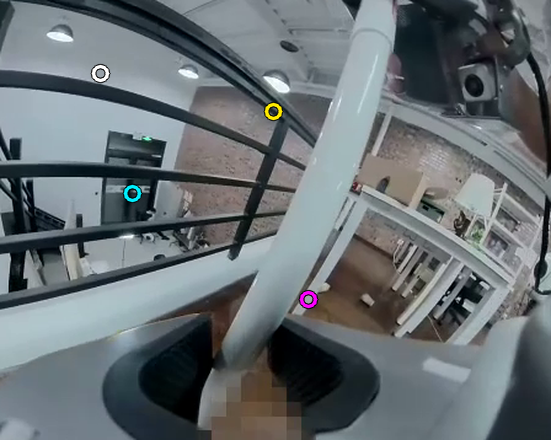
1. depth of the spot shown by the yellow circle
0.77 m
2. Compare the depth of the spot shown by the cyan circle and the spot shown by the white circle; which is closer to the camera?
the spot shown by the white circle
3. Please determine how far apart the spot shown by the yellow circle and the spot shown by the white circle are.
5.56 m
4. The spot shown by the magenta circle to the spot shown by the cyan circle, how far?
6.67 m
